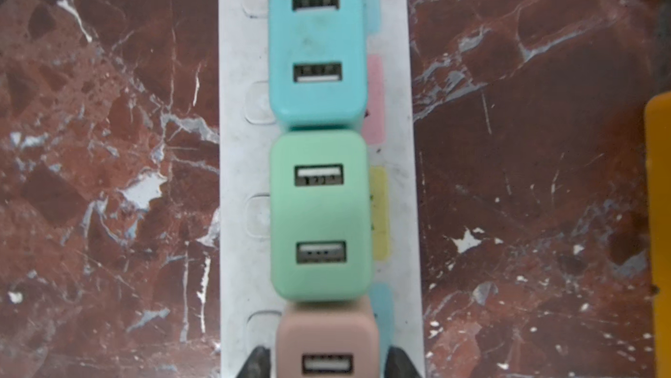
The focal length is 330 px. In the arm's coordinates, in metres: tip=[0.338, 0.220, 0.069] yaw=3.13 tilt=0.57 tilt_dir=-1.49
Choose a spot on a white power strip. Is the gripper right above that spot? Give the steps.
White power strip: pixel (238, 35)
Spot straight below the gripper: (319, 362)
Error right in the picture: about -0.035 m
Error up in the picture: about 0.110 m
Picture right, in the arm's axes = (cos(yaw), sin(yaw)) = (cos(3.13), sin(3.13)) = (-1.000, 0.012)
Picture up, in the arm's axes = (-sin(yaw), cos(yaw)) = (-0.012, -1.000)
Move = error right * picture right + error up * picture up = -0.035 * (-1.000, 0.012) + 0.110 * (-0.012, -1.000) = (0.034, -0.110) m
Target = tip + move = (0.338, 0.220) + (0.034, -0.110) = (0.372, 0.110) m
Length of the move = sqrt(0.034^2 + (-0.110)^2) = 0.115 m
Lined up (within 0.02 m)? 0.115 >= 0.02, so no
